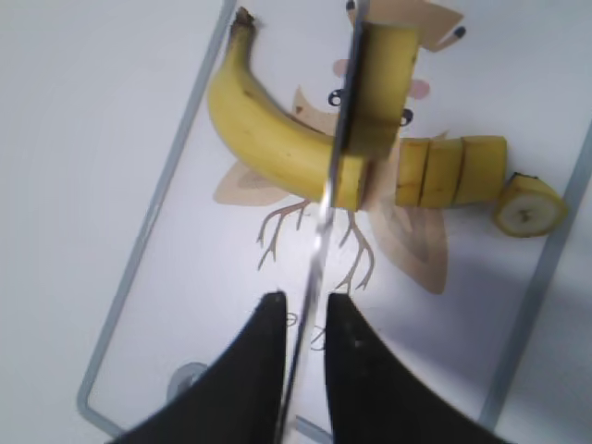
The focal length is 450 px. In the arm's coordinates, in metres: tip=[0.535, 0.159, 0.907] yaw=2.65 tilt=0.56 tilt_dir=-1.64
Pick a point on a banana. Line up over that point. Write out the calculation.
Banana: pixel (529, 210)
Spot straight below the gripper: (364, 303)
Gap right in the image ≈ 0.078 m
Gap up in the image ≈ 0.044 m
Image right, in the arm's axes = (cos(yaw), sin(yaw)) = (cos(2.65), sin(2.65)) = (-0.882, 0.472)
Image up, in the arm's axes = (-sin(yaw), cos(yaw)) = (-0.472, -0.882)
Move = gap right * image right + gap up * image up = 0.078 * (-0.882, 0.472) + 0.044 * (-0.472, -0.882) = (-0.090, -0.002) m
New position = tip + move = (0.535, 0.159) + (-0.090, -0.002) = (0.445, 0.157) m
Distance to move = sqrt((-0.090)^2 + (-0.002)^2) = 0.090 m
Lined up before moving (within 0.02 m)? 0.090 >= 0.02, so no
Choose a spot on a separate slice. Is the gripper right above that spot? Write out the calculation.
Separate slice: pixel (445, 153)
Spot straight below the gripper: (364, 303)
Gap right in the image ≈ 0.041 m
Gap up in the image ≈ 0.069 m
Image right, in the arm's axes = (cos(yaw), sin(yaw)) = (cos(2.65), sin(2.65)) = (-0.882, 0.472)
Image up, in the arm's axes = (-sin(yaw), cos(yaw)) = (-0.472, -0.882)
Move = gap right * image right + gap up * image up = 0.041 * (-0.882, 0.472) + 0.069 * (-0.472, -0.882) = (-0.069, -0.042) m
New position = tip + move = (0.535, 0.159) + (-0.069, -0.042) = (0.466, 0.117) m
Distance to move = sqrt((-0.069)^2 + (-0.042)^2) = 0.081 m
Lined up (within 0.02 m)? 0.081 >= 0.02, so no
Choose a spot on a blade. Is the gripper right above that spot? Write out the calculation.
Blade: pixel (324, 227)
Spot straight below the gripper: (364, 303)
Gap right in the image ≈ -0.021 m
Gap up in the image ≈ 0.041 m
Image right, in the arm's axes = (cos(yaw), sin(yaw)) = (cos(2.65), sin(2.65)) = (-0.882, 0.472)
Image up, in the arm's axes = (-sin(yaw), cos(yaw)) = (-0.472, -0.882)
Move = gap right * image right + gap up * image up = -0.021 * (-0.882, 0.472) + 0.041 * (-0.472, -0.882) = (-0.001, -0.046) m
New position = tip + move = (0.535, 0.159) + (-0.001, -0.046) = (0.534, 0.113) m
Distance to move = sqrt((-0.001)^2 + (-0.046)^2) = 0.046 m
Lined up (within 0.02 m)? 0.046 >= 0.02, so no
